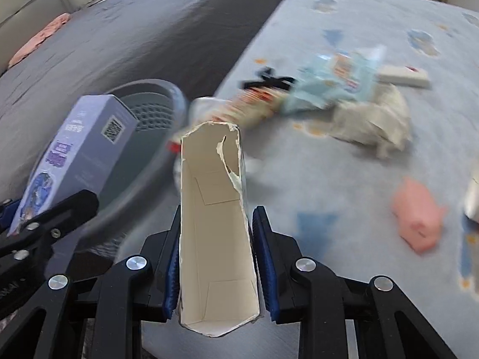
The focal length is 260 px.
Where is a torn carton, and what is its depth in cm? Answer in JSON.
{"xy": [217, 274], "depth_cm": 8.2}
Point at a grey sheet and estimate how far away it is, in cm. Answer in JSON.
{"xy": [184, 27], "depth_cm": 57.4}
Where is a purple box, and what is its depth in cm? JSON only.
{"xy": [82, 156], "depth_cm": 14.1}
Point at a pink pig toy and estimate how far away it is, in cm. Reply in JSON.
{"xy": [416, 210], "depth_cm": 13.3}
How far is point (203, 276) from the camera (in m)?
0.08
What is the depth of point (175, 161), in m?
0.24
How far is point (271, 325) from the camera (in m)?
0.14
